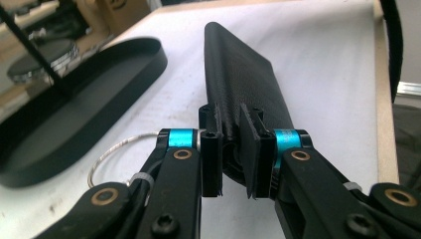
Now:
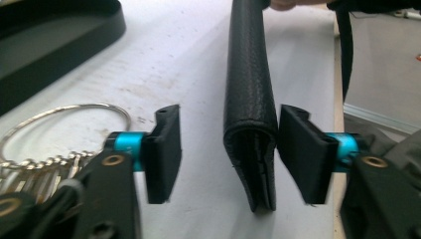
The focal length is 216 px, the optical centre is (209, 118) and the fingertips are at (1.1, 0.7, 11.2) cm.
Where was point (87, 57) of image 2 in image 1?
[140, 93]
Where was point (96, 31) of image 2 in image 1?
[146, 68]
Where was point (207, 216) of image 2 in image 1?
[250, 224]
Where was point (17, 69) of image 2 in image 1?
[97, 111]
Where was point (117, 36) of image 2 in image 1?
[162, 70]
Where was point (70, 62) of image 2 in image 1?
[128, 100]
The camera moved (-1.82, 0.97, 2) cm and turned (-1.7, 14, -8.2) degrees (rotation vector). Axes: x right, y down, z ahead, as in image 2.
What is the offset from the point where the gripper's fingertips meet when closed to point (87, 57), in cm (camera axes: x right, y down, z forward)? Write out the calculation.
In image 1: (140, 93)
Lens distortion: small, but the shift is too small to rely on once the turn is undone
Depth: about 25.4 cm
Right of the camera: about -14.5 cm
Down from the camera: about -7.3 cm
From the fingertips = (right, down, depth) - fingertips = (-14.5, -7.3, 25.4) - (1.1, 0.7, 11.2) = (-15.6, -8.0, 14.2) cm
Between the fingers? no
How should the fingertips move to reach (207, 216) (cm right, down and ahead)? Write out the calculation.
In image 1: (250, 224)
Lens distortion: small
Without the rotation = (250, 224) rotated by (1.7, -14, 8.2) degrees = (182, 216)
Shift in x = 182 - 207 = -25 px
Pixels from centre = 182 - 209 = -27 px
Depth = (focal length * move right - pixels from centre * move ahead) / shift = (216 * (-1.82) - (-27) * 2) / (-25) = (-393.12 - (-54)) / (-25) = -339.12 / (-25) = 13.6 cm
Right of the camera = (x - centre x) * depth / focal length = (207 - 209) * 13.6 / 216 = -0.1 cm
Down from the camera = (y - centre y) * depth / focal length = (216 - 118) * 13.6 / 216 = 6.2 cm
From the fingertips = (right, down, depth) - fingertips = (-0.1, 6.2, 13.6) - (1.1, 0.7, 11.2) = (-1.2, 5.5, 2.4) cm
Between the fingers? no
